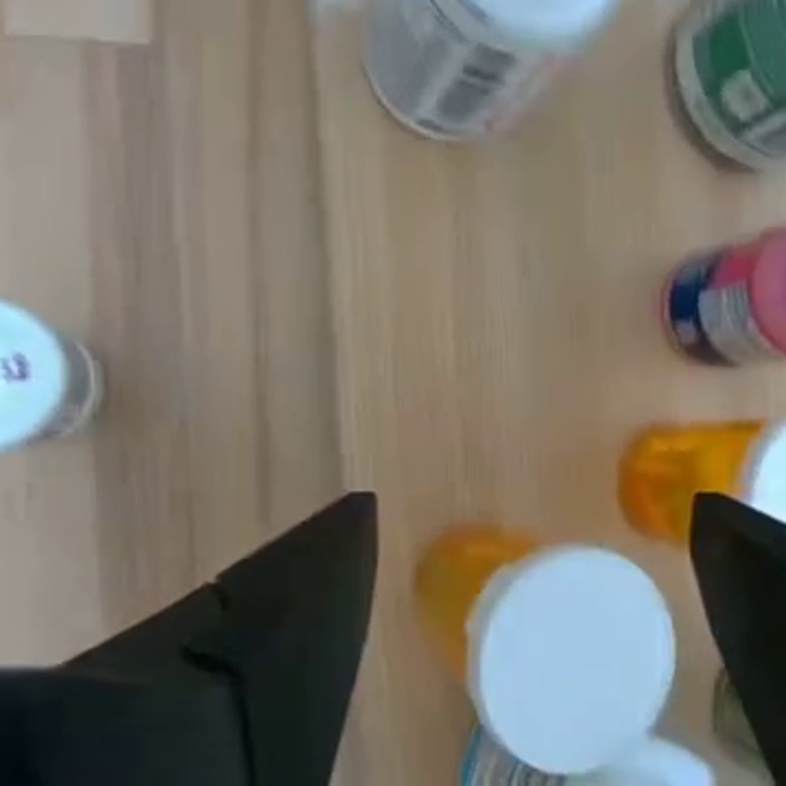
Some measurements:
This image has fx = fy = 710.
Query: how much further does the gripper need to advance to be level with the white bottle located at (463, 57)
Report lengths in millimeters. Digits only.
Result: 83
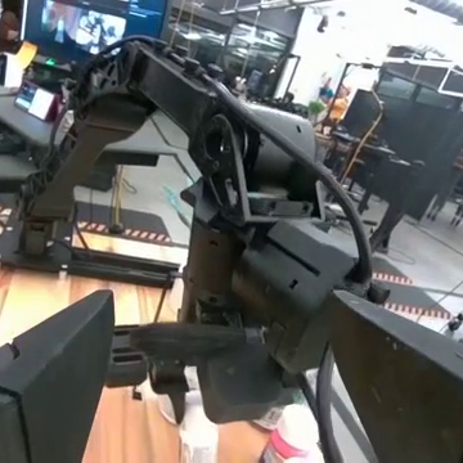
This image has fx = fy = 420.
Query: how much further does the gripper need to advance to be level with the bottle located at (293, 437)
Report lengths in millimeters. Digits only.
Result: 191
